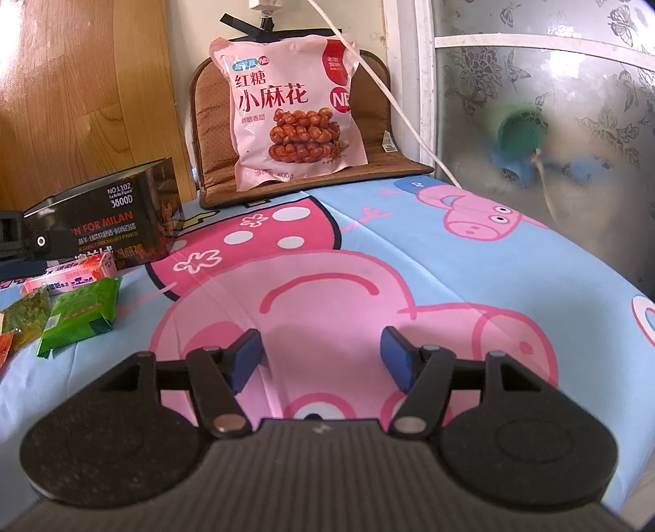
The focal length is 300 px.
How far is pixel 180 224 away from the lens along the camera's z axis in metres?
0.324

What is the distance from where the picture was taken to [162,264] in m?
0.249

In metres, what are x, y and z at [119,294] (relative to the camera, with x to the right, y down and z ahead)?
(-0.163, 0.026, 0.211)

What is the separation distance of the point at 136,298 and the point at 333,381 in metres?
0.164

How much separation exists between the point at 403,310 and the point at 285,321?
0.069 metres

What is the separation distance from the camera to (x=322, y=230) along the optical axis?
0.275 metres

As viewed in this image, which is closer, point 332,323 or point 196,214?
point 332,323

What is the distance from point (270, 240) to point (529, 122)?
0.418 metres

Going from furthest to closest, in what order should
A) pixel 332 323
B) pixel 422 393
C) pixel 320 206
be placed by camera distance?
pixel 320 206, pixel 332 323, pixel 422 393

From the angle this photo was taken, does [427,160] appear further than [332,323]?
Yes

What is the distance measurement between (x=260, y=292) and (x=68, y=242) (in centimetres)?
20.5

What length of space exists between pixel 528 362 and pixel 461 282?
76mm

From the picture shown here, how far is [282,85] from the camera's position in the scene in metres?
0.359

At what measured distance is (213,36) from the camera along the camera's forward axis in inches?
14.48

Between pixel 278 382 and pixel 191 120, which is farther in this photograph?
pixel 191 120

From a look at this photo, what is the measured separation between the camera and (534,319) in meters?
0.155

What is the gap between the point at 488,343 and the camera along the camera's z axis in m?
0.145

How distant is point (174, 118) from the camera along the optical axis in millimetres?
402

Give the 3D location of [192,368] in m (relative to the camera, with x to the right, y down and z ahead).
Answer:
(-0.035, 0.030, 0.077)

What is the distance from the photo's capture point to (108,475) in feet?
0.111

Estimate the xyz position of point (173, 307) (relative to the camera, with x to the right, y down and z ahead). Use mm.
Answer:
(-100, 31, 192)

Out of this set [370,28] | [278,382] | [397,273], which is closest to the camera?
[278,382]

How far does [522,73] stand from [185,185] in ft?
1.867
